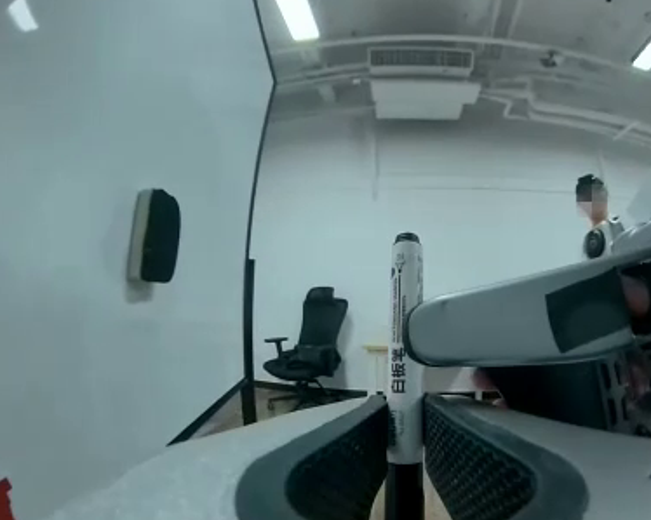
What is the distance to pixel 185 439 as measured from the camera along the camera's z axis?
37.9cm

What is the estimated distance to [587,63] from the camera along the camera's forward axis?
1313 mm

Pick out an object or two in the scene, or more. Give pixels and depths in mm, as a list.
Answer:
- marker [397,355]: 109 mm
- chair [305,341]: 2311 mm

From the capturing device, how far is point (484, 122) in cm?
225.1

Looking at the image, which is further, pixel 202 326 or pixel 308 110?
pixel 308 110

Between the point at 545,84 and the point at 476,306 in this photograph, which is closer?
the point at 476,306

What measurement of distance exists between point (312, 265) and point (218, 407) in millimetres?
2123

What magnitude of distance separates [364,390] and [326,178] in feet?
7.074

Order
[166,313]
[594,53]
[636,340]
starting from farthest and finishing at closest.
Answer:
1. [594,53]
2. [166,313]
3. [636,340]

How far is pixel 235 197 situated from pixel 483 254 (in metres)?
2.271

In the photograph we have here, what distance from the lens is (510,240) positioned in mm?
2086

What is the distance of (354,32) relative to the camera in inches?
78.66

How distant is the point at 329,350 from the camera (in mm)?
2119

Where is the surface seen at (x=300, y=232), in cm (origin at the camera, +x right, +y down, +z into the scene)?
(-25.9, -28.1, 270.5)

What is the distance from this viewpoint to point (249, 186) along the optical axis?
70.9 cm

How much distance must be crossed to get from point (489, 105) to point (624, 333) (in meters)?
3.030

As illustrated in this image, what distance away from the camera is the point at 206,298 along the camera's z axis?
19.87 inches

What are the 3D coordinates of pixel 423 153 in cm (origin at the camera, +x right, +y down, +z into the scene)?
(95.3, -109.7, 242.4)
